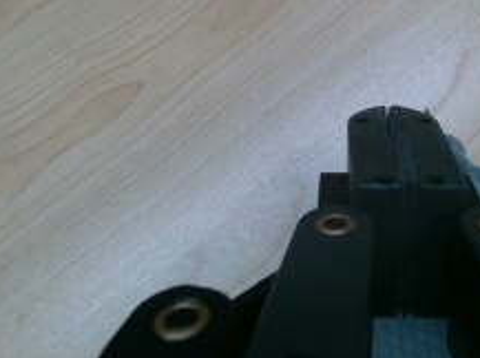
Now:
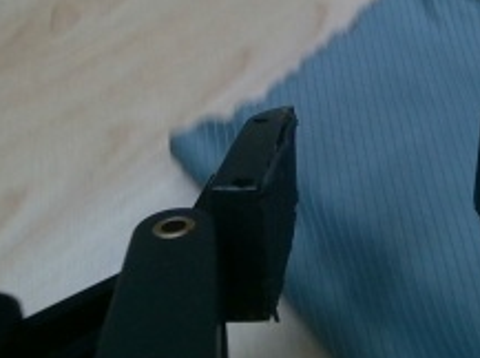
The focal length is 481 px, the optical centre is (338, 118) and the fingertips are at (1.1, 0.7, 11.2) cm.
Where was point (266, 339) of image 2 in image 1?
out of view
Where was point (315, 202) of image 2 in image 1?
out of view
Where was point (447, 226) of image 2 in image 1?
out of view
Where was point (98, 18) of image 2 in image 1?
[10, 195]
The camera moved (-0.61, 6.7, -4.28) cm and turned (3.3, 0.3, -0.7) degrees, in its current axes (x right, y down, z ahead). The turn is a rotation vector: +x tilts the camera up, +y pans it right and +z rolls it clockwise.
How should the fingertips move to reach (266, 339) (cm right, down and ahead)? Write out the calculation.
Match in image 1: out of view, so can't triangulate
Depth ≈ 12.6 cm
Right of the camera = (x − centre x) × depth / focal length = (266 − 338) × 12.6 / 481 = -1.9 cm
Down from the camera = (y − centre y) × depth / focal length = (339 − 118) × 12.6 / 481 = 5.8 cm
Offset = (right, down, depth) − fingertips = (-1.9, 5.8, 12.6) − (1.1, 0.7, 11.2) = (-3.0, 5.1, 1.4) cm
Between the fingers? no
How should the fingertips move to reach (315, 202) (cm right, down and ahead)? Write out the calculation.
Match in image 1: out of view, so can't triangulate
Depth ≈ 14.2 cm
Right of the camera = (x − centre x) × depth / focal length = (315 − 338) × 14.2 / 481 = -0.7 cm
Down from the camera = (y − centre y) × depth / focal length = (202 − 118) × 14.2 / 481 = 2.5 cm
Offset = (right, down, depth) − fingertips = (-0.7, 2.5, 14.2) − (1.1, 0.7, 11.2) = (-1.8, 1.8, 3.0) cm
Between the fingers? no
